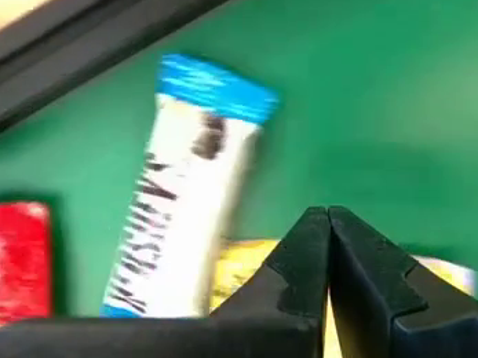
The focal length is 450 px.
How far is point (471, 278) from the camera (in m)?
0.14
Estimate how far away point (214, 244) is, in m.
0.14
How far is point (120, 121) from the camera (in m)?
0.14
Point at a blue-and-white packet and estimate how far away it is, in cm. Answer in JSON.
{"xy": [183, 197], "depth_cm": 13.6}
